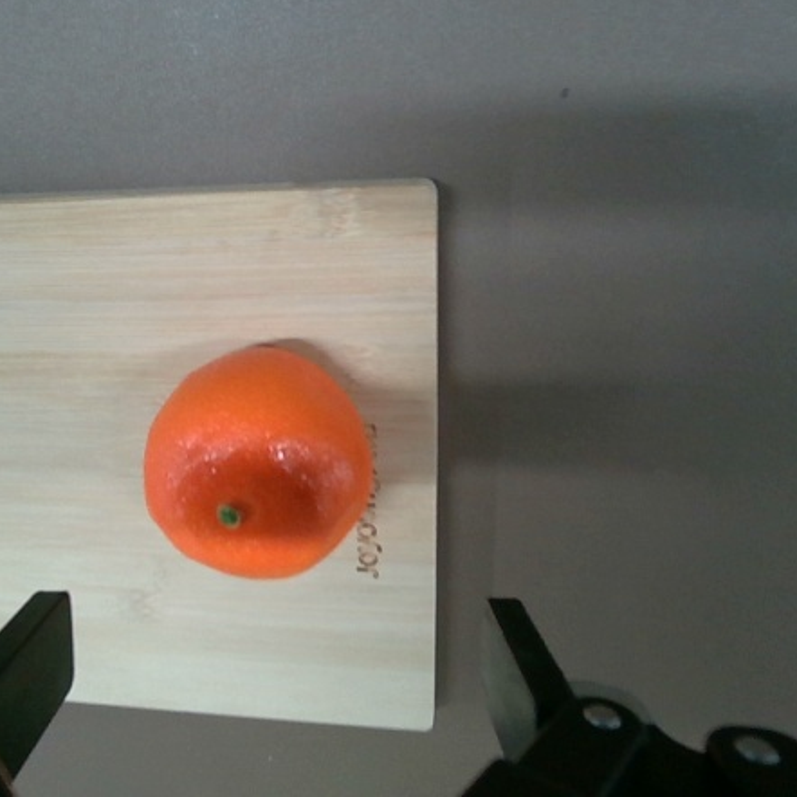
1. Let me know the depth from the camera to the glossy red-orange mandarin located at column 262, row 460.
about 20.6 cm
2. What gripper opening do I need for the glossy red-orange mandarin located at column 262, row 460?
about 7.3 cm
